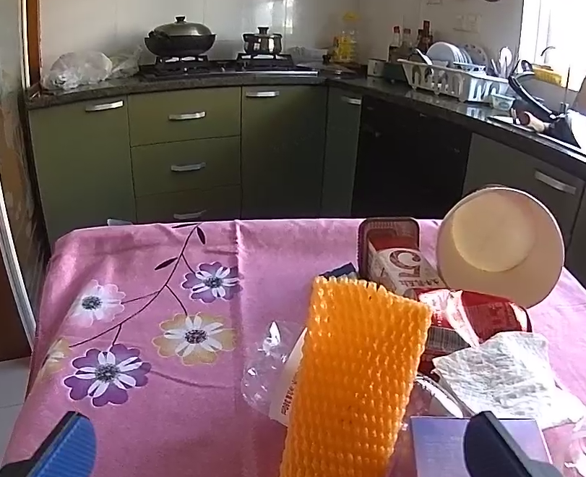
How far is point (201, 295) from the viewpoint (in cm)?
43.8

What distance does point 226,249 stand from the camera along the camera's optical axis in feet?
1.650

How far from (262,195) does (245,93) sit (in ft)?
1.554

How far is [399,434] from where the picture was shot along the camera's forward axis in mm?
223

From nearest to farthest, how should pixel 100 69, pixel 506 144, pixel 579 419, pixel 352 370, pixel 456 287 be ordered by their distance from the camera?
1. pixel 352 370
2. pixel 579 419
3. pixel 456 287
4. pixel 506 144
5. pixel 100 69

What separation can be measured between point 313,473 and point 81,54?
2.065 metres

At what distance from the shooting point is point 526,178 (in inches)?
41.28

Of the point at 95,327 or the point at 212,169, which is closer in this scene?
the point at 95,327

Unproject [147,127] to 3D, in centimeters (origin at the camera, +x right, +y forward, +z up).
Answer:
(-58.1, 169.6, 46.1)

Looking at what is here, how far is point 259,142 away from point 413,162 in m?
0.726

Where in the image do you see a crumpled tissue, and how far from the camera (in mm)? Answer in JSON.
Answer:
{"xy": [501, 376], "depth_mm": 276}

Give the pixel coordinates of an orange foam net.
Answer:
(352, 405)

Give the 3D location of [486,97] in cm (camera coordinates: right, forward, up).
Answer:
(72.9, 151.9, 55.0)

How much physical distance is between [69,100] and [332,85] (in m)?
1.106

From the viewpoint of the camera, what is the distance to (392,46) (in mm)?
2047

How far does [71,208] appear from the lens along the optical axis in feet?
5.547

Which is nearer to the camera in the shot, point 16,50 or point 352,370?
point 352,370

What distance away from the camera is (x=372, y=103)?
164.7 cm

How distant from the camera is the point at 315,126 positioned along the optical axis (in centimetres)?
199.3
